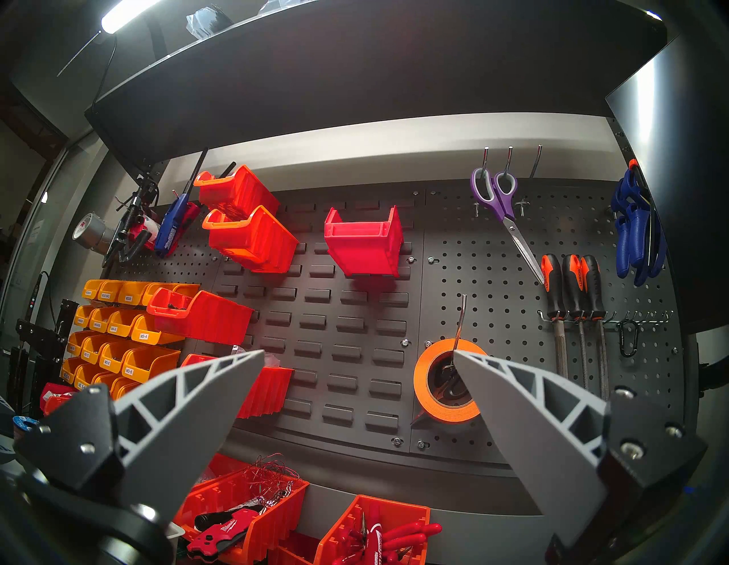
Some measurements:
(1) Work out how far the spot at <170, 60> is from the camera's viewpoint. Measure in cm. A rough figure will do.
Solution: 50 centimetres or so.
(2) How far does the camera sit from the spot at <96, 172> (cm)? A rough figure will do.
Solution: Around 128 centimetres.
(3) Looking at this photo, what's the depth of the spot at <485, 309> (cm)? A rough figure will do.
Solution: Around 44 centimetres.
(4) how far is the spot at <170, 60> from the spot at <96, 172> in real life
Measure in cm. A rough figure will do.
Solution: They're about 132 centimetres apart.
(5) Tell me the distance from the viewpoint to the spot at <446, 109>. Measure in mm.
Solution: I'd estimate 574 millimetres.
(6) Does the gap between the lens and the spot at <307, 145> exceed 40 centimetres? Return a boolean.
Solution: true
